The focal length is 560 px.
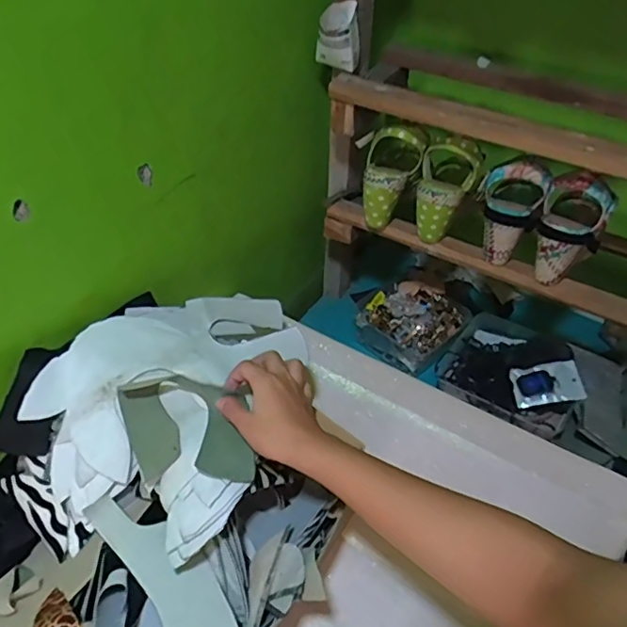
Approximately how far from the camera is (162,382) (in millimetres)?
565

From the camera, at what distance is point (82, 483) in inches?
20.93

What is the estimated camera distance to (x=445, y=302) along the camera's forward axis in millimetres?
1002

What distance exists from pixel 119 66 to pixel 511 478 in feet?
2.081

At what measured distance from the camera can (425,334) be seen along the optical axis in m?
0.950

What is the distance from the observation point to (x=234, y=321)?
686mm

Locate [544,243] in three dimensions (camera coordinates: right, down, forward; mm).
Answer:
(298, -90, 716)

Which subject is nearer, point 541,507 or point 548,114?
point 541,507

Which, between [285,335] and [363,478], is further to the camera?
[285,335]

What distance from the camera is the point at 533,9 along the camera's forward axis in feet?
2.903

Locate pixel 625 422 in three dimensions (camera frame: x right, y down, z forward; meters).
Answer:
(0.483, 0.168, 0.860)

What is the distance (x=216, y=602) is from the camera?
0.477 m

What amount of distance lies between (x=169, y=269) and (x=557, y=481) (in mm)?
547

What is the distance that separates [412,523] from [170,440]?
23.6 centimetres

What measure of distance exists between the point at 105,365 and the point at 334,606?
337 mm

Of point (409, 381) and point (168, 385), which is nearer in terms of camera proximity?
point (168, 385)

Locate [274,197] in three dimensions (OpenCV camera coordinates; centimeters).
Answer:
(-6.1, -18.3, 87.4)

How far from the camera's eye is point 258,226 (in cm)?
86.5

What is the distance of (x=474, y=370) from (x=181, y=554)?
0.577 meters

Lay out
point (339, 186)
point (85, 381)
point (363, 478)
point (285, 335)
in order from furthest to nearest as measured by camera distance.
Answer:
point (339, 186), point (285, 335), point (85, 381), point (363, 478)

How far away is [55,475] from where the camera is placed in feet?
1.790

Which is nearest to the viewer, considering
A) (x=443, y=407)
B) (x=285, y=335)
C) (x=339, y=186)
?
(x=285, y=335)

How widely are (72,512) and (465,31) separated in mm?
1070
